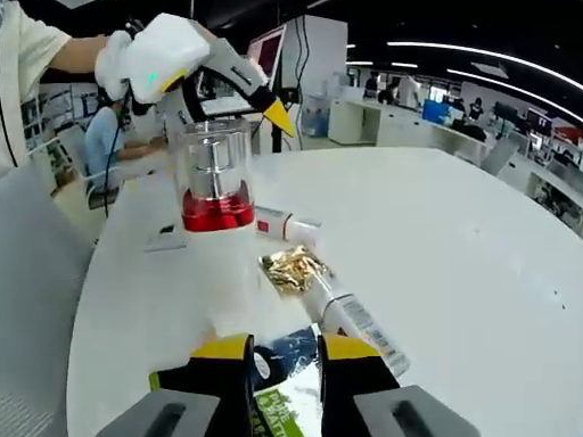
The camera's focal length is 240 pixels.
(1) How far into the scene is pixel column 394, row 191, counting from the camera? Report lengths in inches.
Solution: 18.1 in
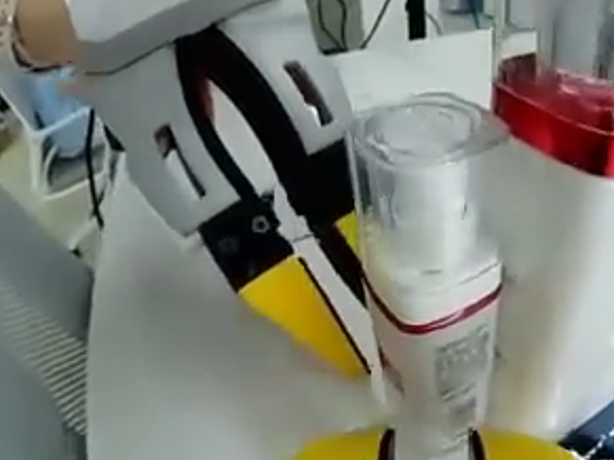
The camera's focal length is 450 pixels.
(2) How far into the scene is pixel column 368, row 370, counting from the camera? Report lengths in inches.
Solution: 5.7 in
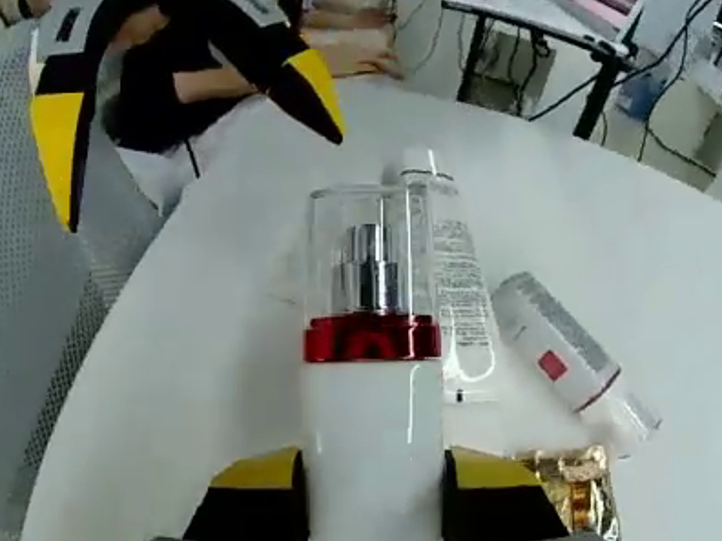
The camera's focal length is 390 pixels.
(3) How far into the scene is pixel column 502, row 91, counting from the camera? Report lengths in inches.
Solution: 79.9 in
